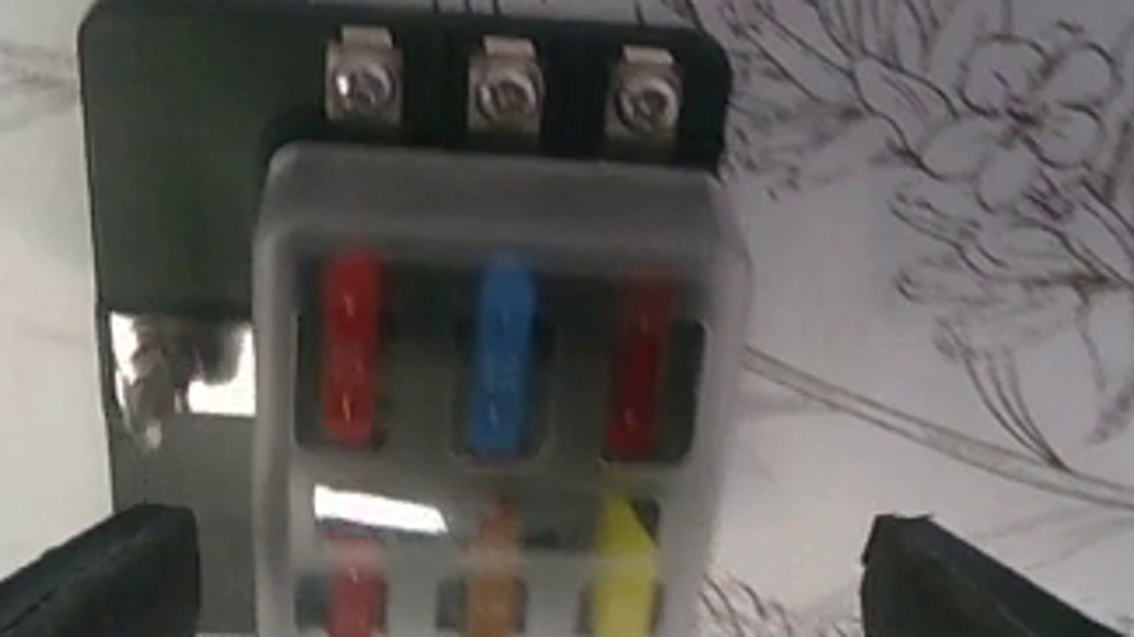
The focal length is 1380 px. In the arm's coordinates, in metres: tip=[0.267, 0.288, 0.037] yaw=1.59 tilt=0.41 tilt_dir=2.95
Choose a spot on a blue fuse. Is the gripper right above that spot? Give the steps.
Blue fuse: pixel (495, 414)
Spot straight below the gripper: (497, 541)
Offset right in the picture: about 0.000 m
Offset up in the picture: about 0.016 m
Picture right, in the arm's axes = (cos(yaw), sin(yaw)) = (cos(1.59), sin(1.59)) = (-0.019, 1.000)
Picture up, in the arm's axes = (-sin(yaw), cos(yaw)) = (-1.000, -0.019)
Move = offset right * picture right + offset up * picture up = 0.000 * (-0.019, 1.000) + 0.016 * (-1.000, -0.019) = (-0.016, 0.000) m
Target = tip + move = (0.267, 0.288) + (-0.016, 0.000) = (0.251, 0.288) m
Distance to move = sqrt((-0.016)^2 + 0.000^2) = 0.016 m
Lined up (within 0.02 m)? 0.016 < 0.02, so yes
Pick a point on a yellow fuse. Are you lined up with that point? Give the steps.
Yellow fuse: pixel (621, 544)
Spot straight below the gripper: (497, 541)
Offset right in the picture: about 0.013 m
Offset up in the picture: about -0.001 m
Picture right, in the arm's axes = (cos(yaw), sin(yaw)) = (cos(1.59), sin(1.59)) = (-0.019, 1.000)
Picture up, in the arm's axes = (-sin(yaw), cos(yaw)) = (-1.000, -0.019)
Move = offset right * picture right + offset up * picture up = 0.013 * (-0.019, 1.000) + (-0.001) * (-1.000, -0.019) = (0.001, 0.013) m
Target = tip + move = (0.267, 0.288) + (0.001, 0.013) = (0.268, 0.301) m
Distance to move = sqrt(0.001^2 + 0.013^2) = 0.013 m
Lined up (within 0.02 m)? 0.013 < 0.02, so yes
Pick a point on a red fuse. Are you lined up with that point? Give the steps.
Red fuse: pixel (355, 274)
Spot straight below the gripper: (497, 541)
Offset right in the picture: about -0.013 m
Offset up in the picture: about 0.031 m
Picture right, in the arm's axes = (cos(yaw), sin(yaw)) = (cos(1.59), sin(1.59)) = (-0.019, 1.000)
Picture up, in the arm's axes = (-sin(yaw), cos(yaw)) = (-1.000, -0.019)
Move = offset right * picture right + offset up * picture up = -0.013 * (-0.019, 1.000) + 0.031 * (-1.000, -0.019) = (-0.031, -0.014) m
Target = tip + move = (0.267, 0.288) + (-0.031, -0.014) = (0.236, 0.274) m
Distance to move = sqrt((-0.031)^2 + (-0.014)^2) = 0.034 m
Lined up (within 0.02 m)? 0.034 >= 0.02, so no
